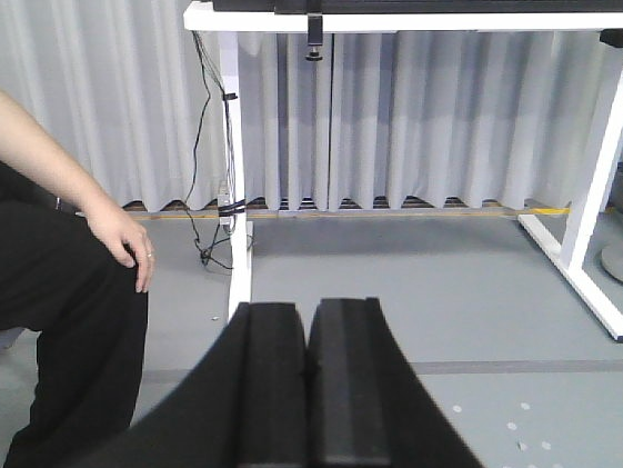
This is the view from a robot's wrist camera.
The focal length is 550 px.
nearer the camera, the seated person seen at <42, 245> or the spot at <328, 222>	seated person seen at <42, 245>
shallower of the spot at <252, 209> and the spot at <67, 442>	spot at <67, 442>
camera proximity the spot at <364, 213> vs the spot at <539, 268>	spot at <539, 268>
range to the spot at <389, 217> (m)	2.07
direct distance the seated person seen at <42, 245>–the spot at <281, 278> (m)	0.98
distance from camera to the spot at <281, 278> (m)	1.72
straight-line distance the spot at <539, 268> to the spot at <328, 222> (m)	0.73
